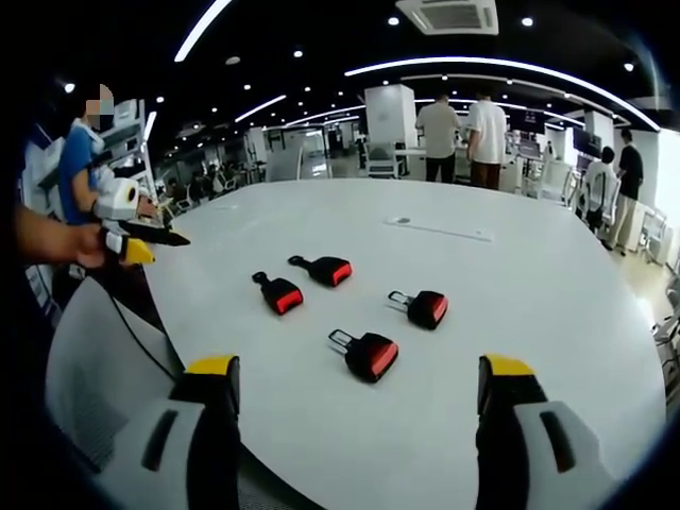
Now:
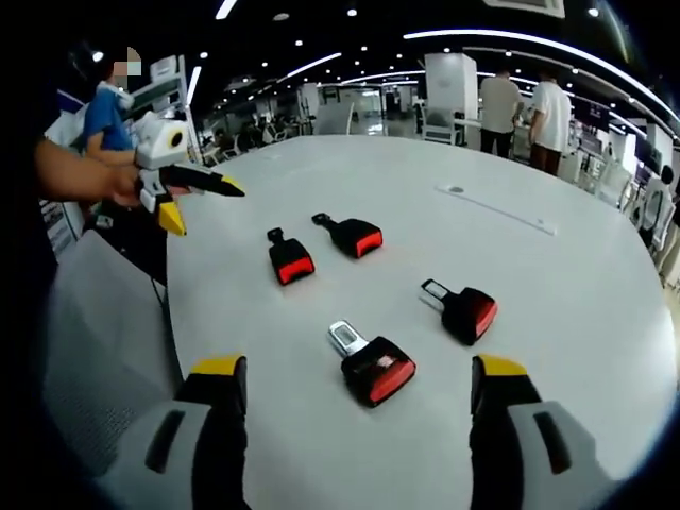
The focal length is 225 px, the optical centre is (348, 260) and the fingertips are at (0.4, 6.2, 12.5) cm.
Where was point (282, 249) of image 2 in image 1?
[270, 287]
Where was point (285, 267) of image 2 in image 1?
[279, 300]
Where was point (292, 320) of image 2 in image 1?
[295, 338]
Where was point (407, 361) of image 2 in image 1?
[392, 345]
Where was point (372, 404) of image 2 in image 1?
[374, 379]
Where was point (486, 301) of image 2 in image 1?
[437, 297]
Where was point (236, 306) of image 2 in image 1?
[242, 336]
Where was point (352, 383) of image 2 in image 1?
[355, 367]
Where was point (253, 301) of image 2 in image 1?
[255, 329]
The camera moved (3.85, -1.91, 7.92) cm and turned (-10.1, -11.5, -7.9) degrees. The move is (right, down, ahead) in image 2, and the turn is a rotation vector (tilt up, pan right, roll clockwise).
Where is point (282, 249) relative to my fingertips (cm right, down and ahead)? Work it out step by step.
In image 1: (270, 287)
Lens distortion: small
Without the rotation = (270, 287) rotated by (10.1, 11.5, 7.9) degrees = (318, 239)
Disparity in x = 318 − 282 = 36 px
Pixels from centre = 318 − 348 = -30 px
Depth = (focal length × move right − pixels from centre × move ahead) ÷ disparity = (225 × 3.85 − (-30) × 7.92) ÷ 36 = (866.25 − (-237.6)) ÷ 36 = 1103.85 ÷ 36 = 30.7 cm
Right of the camera ≈ -9.4 cm
Down from the camera ≈ -1.5 cm
From the fingertips = (right, down, depth) − fingertips = (-9.4, -1.5, 30.7) − (0.4, 6.2, 12.5) = (-9.8, -7.7, 18.2) cm
Would the fingertips close on that exact spot? no
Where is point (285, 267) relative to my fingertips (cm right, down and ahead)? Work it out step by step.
In image 1: (279, 300)
Lens distortion: small
Without the rotation = (279, 300) rotated by (10.1, 11.5, 7.9) degrees = (325, 253)
Disparity in x = 325 − 285 = 40 px
Pixels from centre = 325 − 348 = -23 px
Depth = (focal length × move right − pixels from centre × move ahead) ÷ disparity = (225 × 3.85 − (-23) × 7.92) ÷ 40 = (866.25 − (-182.16)) ÷ 40 = 1048.41 ÷ 40 = 26.2 cm
Right of the camera ≈ -7.6 cm
Down from the camera ≈ 0.9 cm
From the fingertips = (right, down, depth) − fingertips = (-7.6, 0.9, 26.2) − (0.4, 6.2, 12.5) = (-8.0, -5.3, 13.7) cm
Would the fingertips close on that exact spot? no
